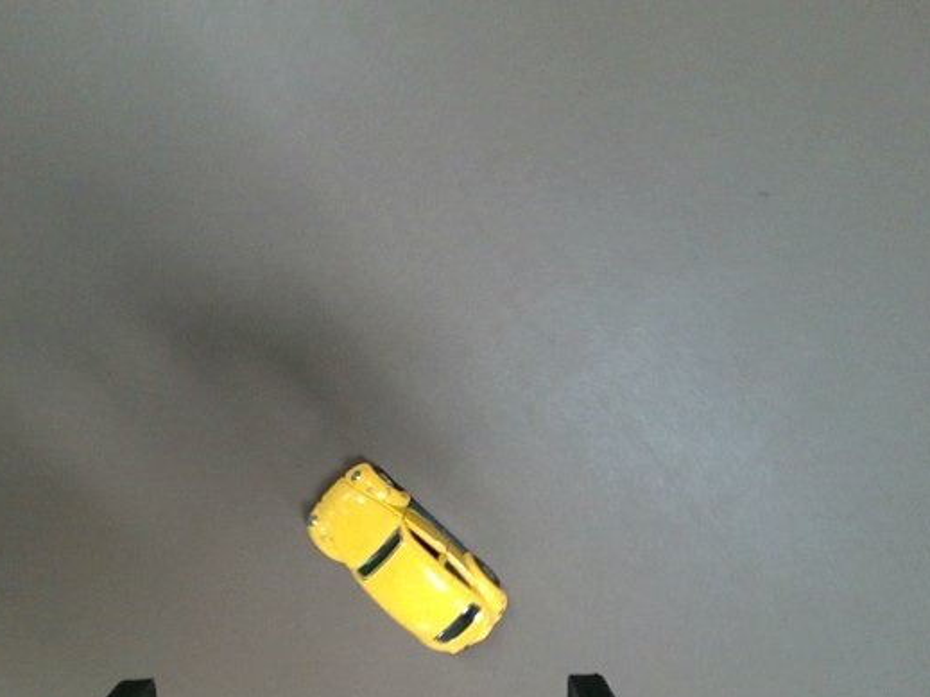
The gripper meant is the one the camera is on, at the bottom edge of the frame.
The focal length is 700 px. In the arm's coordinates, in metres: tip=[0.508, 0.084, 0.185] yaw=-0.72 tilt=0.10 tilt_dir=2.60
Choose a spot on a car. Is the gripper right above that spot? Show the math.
Car: pixel (407, 581)
Where the gripper would land: (420, 508)
Offset right in the image ≈ -0.005 m
Offset up in the image ≈ -0.027 m
Image right, in the arm's axes = (cos(yaw), sin(yaw)) = (cos(-0.72), sin(-0.72)) = (0.752, -0.659)
Image up, in the arm's axes = (-sin(yaw), cos(yaw)) = (0.659, 0.752)
Move = offset right * image right + offset up * image up = -0.005 * (0.752, -0.659) + (-0.027) * (0.659, 0.752) = (-0.022, -0.017) m
New position = tip + move = (0.508, 0.084) + (-0.022, -0.017) = (0.486, 0.067) m
Distance to move = sqrt((-0.022)^2 + (-0.017)^2) = 0.028 m
Lined up (within 0.02 m)? 0.028 >= 0.02, so no
